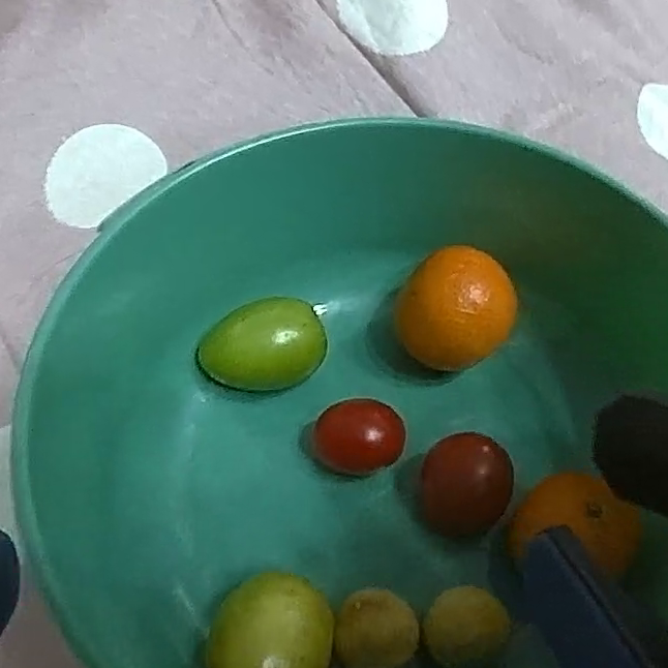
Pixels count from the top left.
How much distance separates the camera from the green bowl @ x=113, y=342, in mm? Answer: 190 millimeters
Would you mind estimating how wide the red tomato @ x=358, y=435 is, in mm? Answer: 33 millimeters
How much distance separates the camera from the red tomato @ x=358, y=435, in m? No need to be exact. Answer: 0.20 meters
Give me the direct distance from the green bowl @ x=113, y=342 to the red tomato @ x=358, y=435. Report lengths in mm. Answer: 83 millimeters
